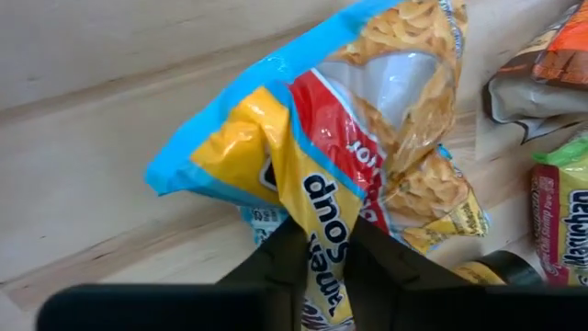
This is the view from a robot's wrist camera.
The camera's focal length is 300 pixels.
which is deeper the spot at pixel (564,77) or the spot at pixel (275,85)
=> The spot at pixel (564,77)
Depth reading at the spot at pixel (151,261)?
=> About 13.3 cm
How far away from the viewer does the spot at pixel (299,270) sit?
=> About 6.8 cm
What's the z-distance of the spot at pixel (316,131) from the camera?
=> About 7.8 cm
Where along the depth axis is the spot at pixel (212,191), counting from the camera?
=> About 8.2 cm
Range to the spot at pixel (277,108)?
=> About 7.8 cm
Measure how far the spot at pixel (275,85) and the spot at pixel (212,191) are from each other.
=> About 3.4 cm
